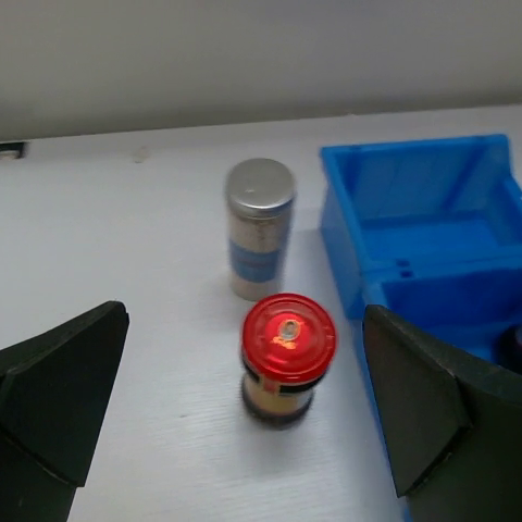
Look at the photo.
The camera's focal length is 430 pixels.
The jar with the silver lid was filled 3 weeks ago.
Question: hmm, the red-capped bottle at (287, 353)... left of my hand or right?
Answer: right

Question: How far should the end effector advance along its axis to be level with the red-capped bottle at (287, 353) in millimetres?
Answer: 51

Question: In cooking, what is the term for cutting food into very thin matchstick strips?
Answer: Julienne

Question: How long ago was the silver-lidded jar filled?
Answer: 3 weeks ago

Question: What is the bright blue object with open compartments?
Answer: A plastic bin

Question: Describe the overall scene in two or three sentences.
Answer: Two small capped containers stand on a white surface, next to a blue plastic bin with open compartments. Dark gripper fingers reach in from the left and right edges, and a plain pale wall runs along the back.

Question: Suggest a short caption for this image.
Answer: Gripper approaching two small jars

